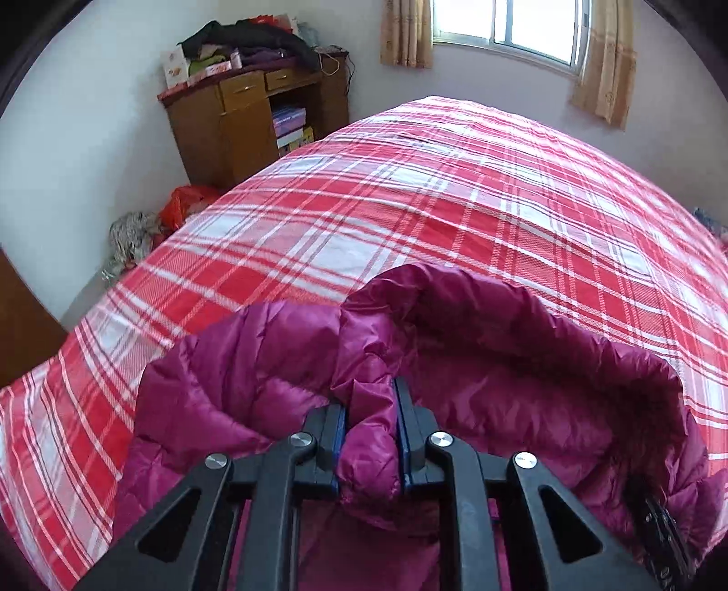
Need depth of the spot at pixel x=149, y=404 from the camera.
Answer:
12.3 centimetres
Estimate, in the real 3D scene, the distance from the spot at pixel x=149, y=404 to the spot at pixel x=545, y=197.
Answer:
48.6 centimetres
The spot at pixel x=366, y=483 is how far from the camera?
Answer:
7.0 centimetres
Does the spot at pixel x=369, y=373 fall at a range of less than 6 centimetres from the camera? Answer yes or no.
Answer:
no
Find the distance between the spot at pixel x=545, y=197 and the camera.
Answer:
32.0 centimetres
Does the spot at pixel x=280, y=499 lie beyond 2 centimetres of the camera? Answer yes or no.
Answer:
yes
